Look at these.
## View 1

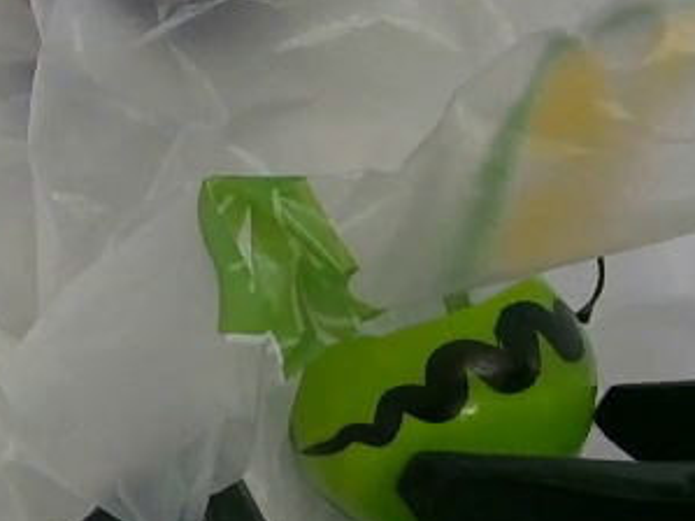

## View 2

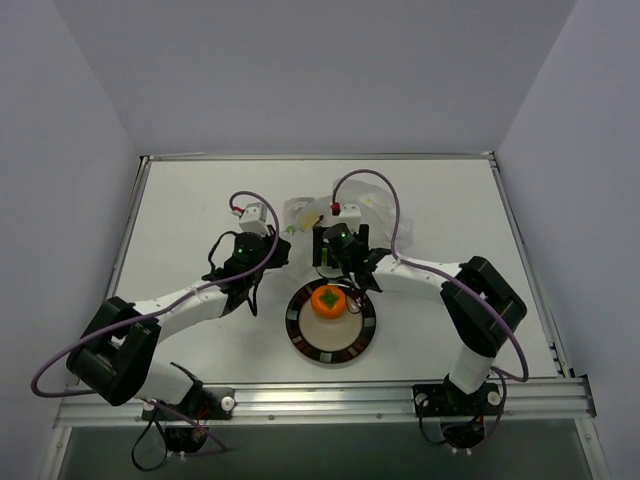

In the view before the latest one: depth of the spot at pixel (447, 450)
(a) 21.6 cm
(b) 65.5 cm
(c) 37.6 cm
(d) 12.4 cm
a
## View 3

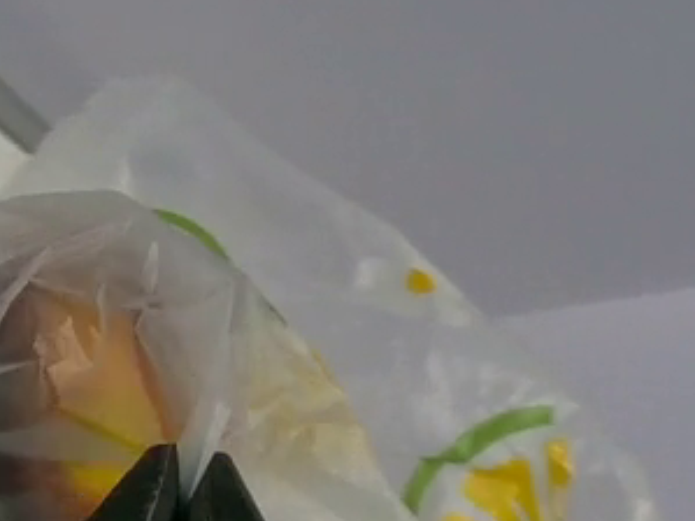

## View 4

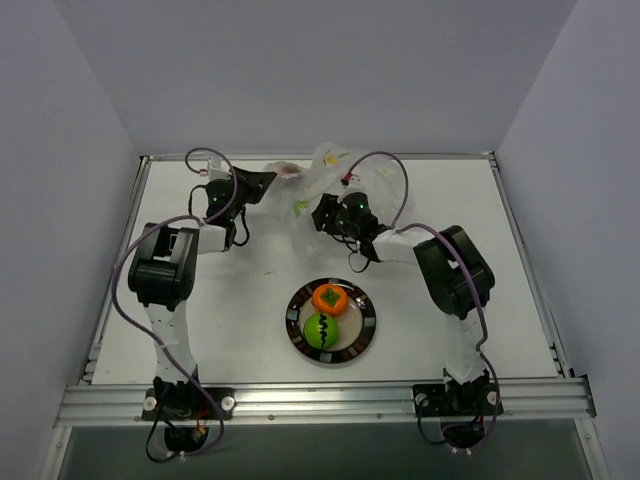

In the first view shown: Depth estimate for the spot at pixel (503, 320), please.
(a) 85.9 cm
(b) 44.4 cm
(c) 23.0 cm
c
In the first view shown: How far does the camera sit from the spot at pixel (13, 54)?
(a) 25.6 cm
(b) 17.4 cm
a
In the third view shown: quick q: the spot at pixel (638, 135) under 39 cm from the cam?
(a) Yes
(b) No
b
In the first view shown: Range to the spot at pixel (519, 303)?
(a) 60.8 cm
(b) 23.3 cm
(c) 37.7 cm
b
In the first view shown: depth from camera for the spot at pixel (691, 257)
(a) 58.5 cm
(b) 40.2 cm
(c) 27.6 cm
b
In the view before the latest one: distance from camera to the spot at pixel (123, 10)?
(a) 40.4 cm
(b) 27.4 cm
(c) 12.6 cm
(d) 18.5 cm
a
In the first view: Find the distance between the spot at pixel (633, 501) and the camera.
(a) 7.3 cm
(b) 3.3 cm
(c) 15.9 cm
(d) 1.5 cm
c
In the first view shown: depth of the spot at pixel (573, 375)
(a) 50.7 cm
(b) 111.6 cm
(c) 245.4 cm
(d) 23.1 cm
d
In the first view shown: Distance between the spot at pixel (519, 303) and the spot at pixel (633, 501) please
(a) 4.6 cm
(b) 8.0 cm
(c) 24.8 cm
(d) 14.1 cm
b
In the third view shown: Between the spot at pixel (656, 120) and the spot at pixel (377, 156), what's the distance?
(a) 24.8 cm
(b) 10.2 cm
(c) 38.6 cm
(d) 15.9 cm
d
